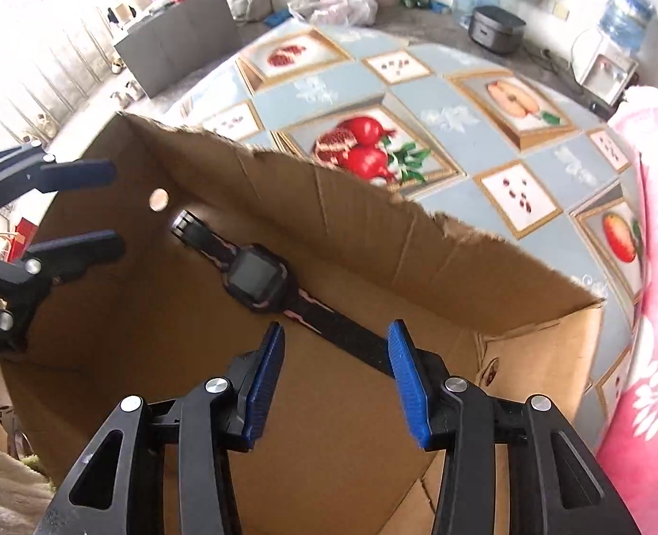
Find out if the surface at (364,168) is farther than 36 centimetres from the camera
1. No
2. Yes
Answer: 1. No
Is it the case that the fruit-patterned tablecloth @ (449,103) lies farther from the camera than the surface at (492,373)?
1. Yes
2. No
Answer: 1. Yes
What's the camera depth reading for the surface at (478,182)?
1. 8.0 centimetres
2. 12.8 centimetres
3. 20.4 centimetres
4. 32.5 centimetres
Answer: 3. 20.4 centimetres
